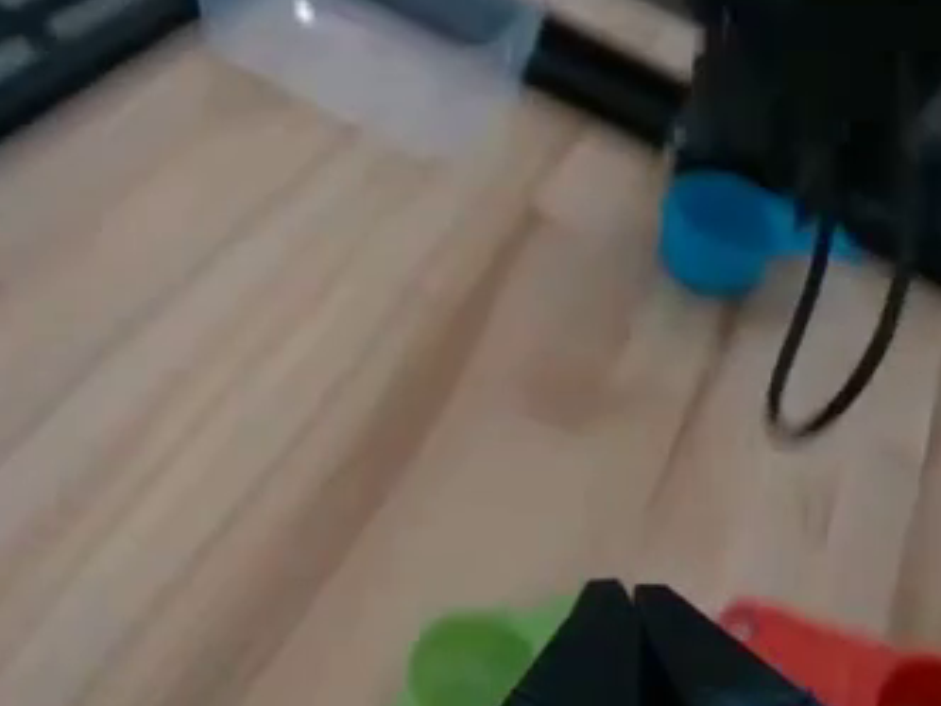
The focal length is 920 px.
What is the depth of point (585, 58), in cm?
65.1
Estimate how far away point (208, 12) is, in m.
0.55
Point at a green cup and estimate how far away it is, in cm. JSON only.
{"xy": [477, 650], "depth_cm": 36.3}
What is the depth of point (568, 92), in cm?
63.8
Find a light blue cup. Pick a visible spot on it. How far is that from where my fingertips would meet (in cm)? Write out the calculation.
Where the fingertips would meet: at (647, 640), depth ≈ 11.0 cm
Light blue cup: at (729, 233), depth ≈ 56.5 cm
Ahead = object depth - fingertip depth = 56.5 - 11.0 = 45.5 cm
Right of the fingertips ≈ 9.3 cm
Down from the fingertips ≈ -17.1 cm
Total distance = sqrt(ahead^2 + right^2 + down^2) = sqrt(45.5^2 + 9.3^2 + (-17.1)^2) = 49.5 cm
